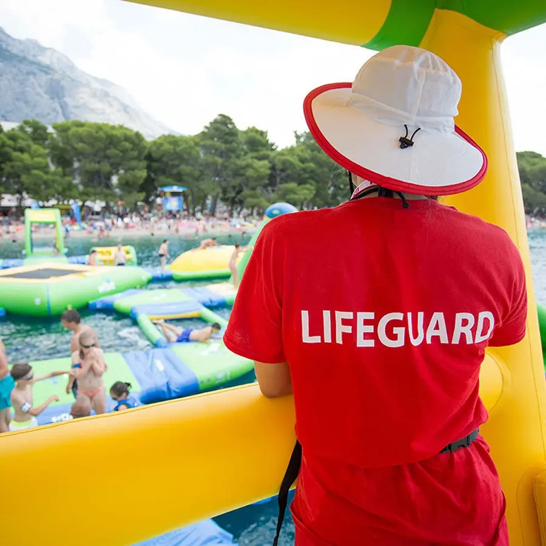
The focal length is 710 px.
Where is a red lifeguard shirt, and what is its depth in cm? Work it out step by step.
Location: (379, 323)
Edges: (229, 347), (525, 299)
Span in the image = sqrt((525 - 229)^2 + (347 - 299)^2) = 300 px
True span ≈ 55.4 cm
Distance from the camera = focal length * true span / span in the image = 710 * 55.4 / 300 = 131.1 cm
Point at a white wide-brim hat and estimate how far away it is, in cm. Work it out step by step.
Location: (398, 124)
Edges: (318, 87), (485, 167)
Span in the image = sqrt((485 - 318)^2 + (167 - 87)^2) = 185 px
True span ≈ 34.4 cm
Distance from the camera = focal length * true span / span in the image = 710 * 34.4 / 185 = 132.0 cm
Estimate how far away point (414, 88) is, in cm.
129.7
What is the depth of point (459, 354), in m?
1.31
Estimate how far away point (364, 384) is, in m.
1.30
